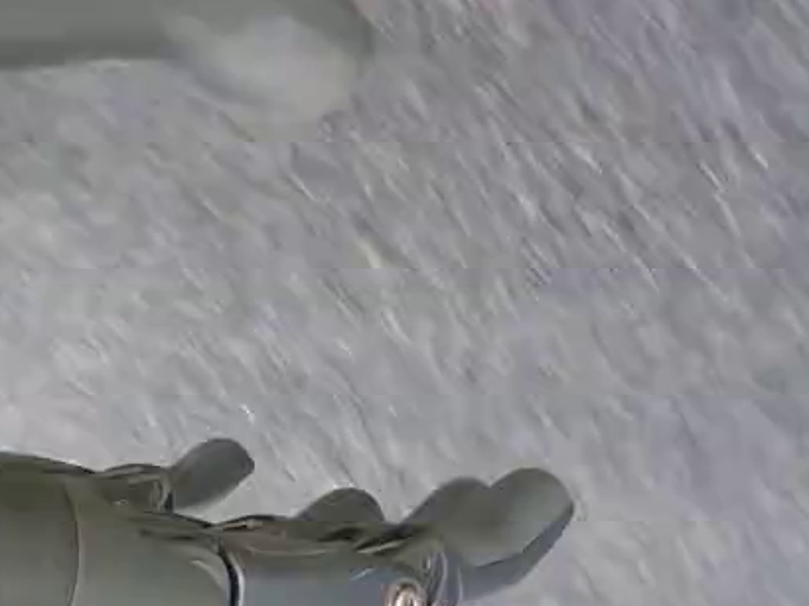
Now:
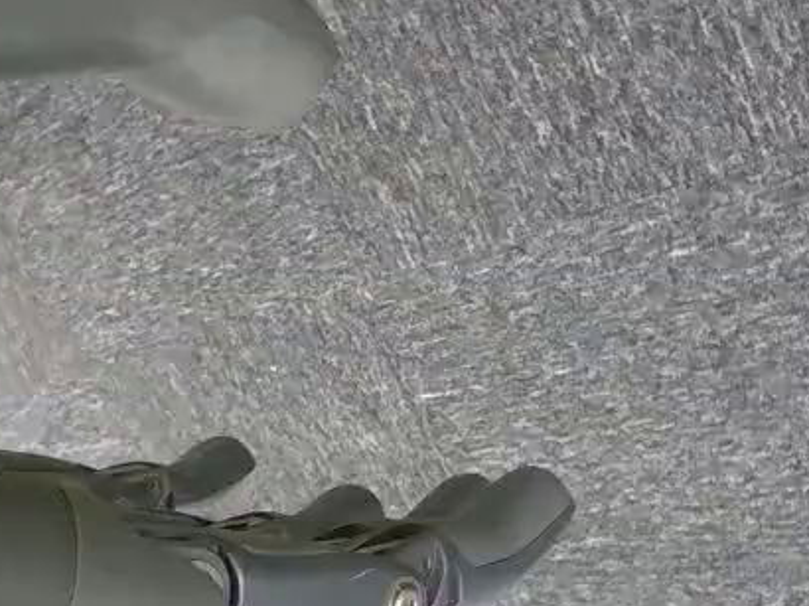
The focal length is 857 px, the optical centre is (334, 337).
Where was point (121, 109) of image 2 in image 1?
[122, 146]
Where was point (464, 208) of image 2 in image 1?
[450, 275]
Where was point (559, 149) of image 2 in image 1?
[546, 227]
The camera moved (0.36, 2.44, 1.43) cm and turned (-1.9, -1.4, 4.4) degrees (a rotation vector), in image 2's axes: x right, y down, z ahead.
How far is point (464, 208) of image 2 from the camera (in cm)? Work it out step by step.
Match in image 1: (450, 275)
Lens distortion: small
Without the rotation = (450, 275) rotated by (1.9, 1.4, -4.4) degrees = (466, 237)
Shift in y = 237 - 208 = 29 px
Pixels from centre = 237 - 337 = -100 px
Depth = (focal length * move down - pixels from centre * move ahead) / shift = (857 * 2.44 - (-100) * 1.43) / 29 = (2091.08 - (-143)) / 29 = 2234.08 / 29 = 77.0 cm
